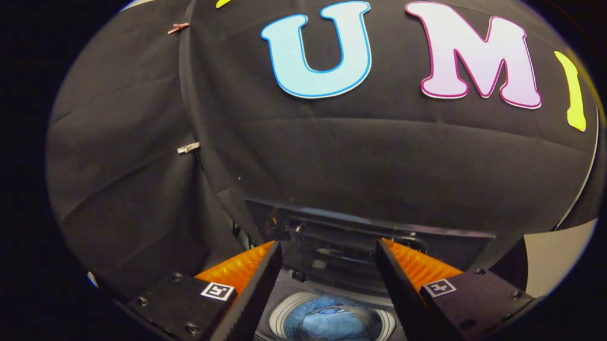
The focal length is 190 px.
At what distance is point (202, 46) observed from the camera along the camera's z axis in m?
0.571

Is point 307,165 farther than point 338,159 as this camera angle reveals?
Yes

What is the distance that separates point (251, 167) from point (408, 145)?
22.78 inches

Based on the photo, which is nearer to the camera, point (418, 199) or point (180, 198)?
point (418, 199)

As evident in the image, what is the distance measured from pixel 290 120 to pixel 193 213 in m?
0.728

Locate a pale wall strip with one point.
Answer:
(554,259)

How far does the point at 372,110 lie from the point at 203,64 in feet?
2.326

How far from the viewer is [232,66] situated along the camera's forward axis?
21.90 inches

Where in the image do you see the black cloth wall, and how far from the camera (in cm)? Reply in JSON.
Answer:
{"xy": [359, 153], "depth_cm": 50.7}

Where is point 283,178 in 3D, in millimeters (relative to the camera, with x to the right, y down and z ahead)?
(-72, 32, 699)

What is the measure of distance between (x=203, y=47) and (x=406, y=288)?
959 millimetres

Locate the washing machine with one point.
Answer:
[277, 300]

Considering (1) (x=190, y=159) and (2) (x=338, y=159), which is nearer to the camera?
(2) (x=338, y=159)

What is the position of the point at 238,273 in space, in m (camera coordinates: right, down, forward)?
(-0.042, 0.071, 0.098)

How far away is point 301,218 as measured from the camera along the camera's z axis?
0.259 metres

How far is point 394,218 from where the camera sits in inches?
21.93

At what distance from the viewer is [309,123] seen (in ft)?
1.763

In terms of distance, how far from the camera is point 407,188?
48.7 cm

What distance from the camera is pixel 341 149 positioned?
530mm

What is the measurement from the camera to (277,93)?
535 millimetres
